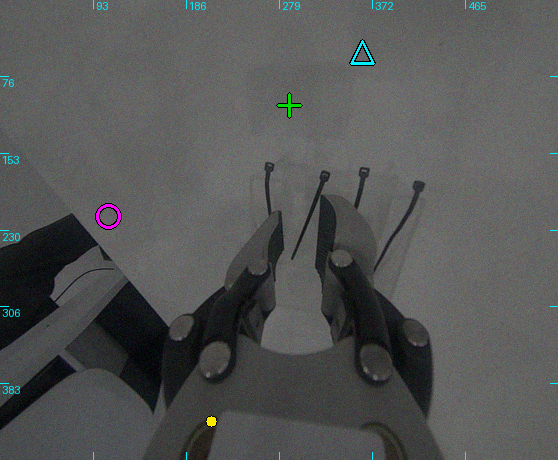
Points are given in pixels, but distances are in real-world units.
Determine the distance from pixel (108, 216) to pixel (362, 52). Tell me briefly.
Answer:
Around 25.7 cm, point to point.
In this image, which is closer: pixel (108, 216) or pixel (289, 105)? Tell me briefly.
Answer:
Pretty sure it's pixel (289, 105).
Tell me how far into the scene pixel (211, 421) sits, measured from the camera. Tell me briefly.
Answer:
Roughly 5.4 cm.
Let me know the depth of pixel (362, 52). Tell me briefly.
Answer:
The camera is 10.9 cm from pixel (362, 52).
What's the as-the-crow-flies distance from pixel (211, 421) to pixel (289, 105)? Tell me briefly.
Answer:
That's roughly 15.0 cm.
